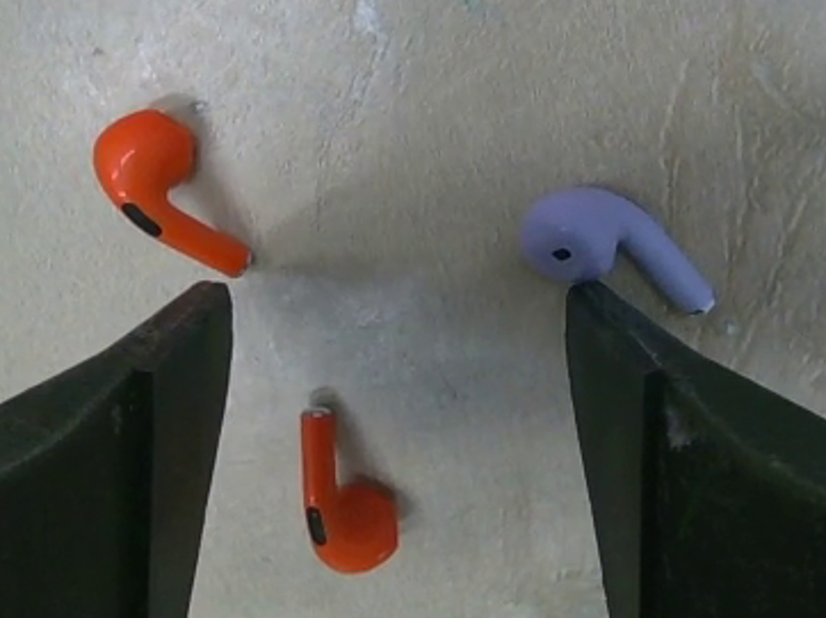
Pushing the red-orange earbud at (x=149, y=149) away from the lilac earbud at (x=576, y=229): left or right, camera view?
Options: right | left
left

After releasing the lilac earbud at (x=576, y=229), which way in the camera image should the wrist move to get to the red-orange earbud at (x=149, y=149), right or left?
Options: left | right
left

